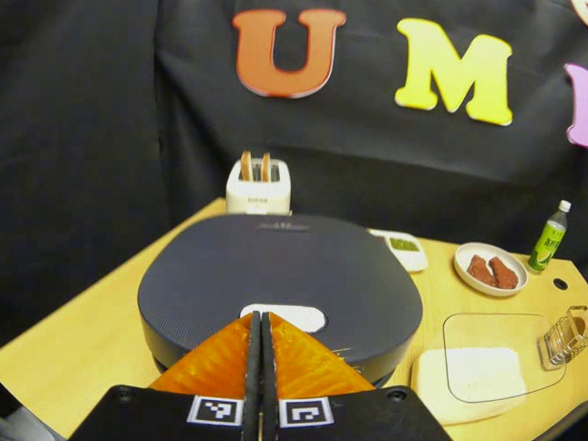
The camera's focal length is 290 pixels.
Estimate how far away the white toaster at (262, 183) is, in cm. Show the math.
Real size ~ 11.5 cm
Edges: (227, 183), (290, 183)
Size in the image = 290 - 227 = 63 px
Depth = focal length * real size / size in the image = 290 * 11.5 / 63 = 52.9 cm
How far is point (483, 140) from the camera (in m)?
0.623
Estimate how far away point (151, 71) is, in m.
0.747
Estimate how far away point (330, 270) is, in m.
0.207
